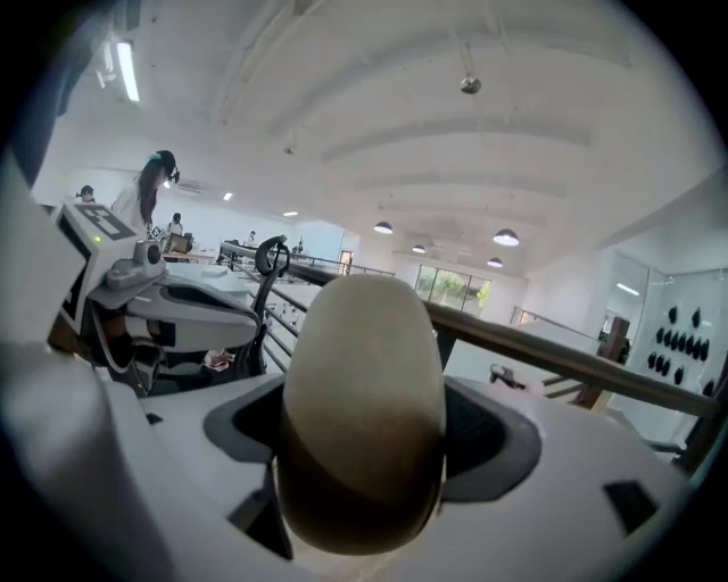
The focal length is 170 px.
does the case located at (365, 408) sit closer to the lens than the spot at (476, 147) does
(A) Yes (B) No
-> A
does the spot at (365, 134) sit closer to the lens than the spot at (279, 164) does
(A) Yes (B) No
-> A
does the spot at (406, 266) sit closer to the lens than the spot at (469, 154) does
(A) No (B) Yes
-> A
Distance from the case located at (365, 408) to the spot at (406, 266)?
(A) 3.94 m (B) 16.67 m (C) 1.92 m (D) 8.11 m
-> D
Give the depth of the spot at (386, 202) relative to the camera.
(A) 2.68 m (B) 5.55 m
-> B
Work out how far the spot at (439, 208) is from the camera's viewpoint.
(A) 1.55 m (B) 4.97 m (C) 2.77 m
-> B
